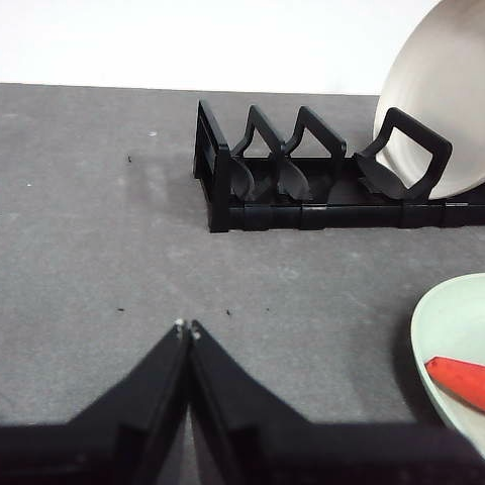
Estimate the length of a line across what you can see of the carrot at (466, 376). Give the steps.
Physical size ≈ 2.2 cm
Edges: (461, 401), (470, 362)
Size in the image = sqrt((470 - 461)^2 + (401 - 362)^2) = 40 px
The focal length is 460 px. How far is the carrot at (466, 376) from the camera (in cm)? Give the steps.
Distance = focal length * physical size / size in the image = 460 * 2.2 / 40 = 25.3 cm
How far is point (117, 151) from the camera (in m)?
0.531
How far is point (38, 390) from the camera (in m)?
0.256
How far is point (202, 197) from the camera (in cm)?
45.1
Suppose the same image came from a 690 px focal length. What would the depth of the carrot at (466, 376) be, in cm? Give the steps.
Distance = focal length * physical size / size in the image = 690 * 2.2 / 40 = 38.0 cm
